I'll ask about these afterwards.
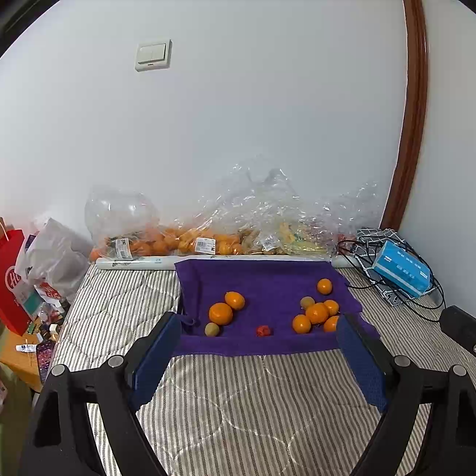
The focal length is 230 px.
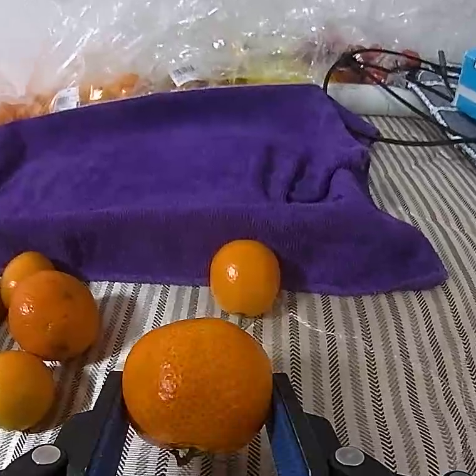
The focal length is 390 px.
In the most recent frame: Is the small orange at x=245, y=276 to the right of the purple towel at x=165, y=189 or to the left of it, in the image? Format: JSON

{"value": "right"}

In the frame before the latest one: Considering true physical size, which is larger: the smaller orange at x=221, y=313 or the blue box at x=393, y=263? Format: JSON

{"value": "blue box"}

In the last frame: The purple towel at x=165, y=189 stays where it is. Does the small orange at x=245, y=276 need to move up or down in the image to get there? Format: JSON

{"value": "up"}

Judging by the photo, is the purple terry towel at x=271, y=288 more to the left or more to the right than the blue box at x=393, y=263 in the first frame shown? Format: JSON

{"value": "left"}

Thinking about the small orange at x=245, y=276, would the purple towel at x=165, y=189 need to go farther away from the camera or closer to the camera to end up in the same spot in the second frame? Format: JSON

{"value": "closer"}

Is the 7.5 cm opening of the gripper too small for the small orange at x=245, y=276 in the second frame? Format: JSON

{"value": false}

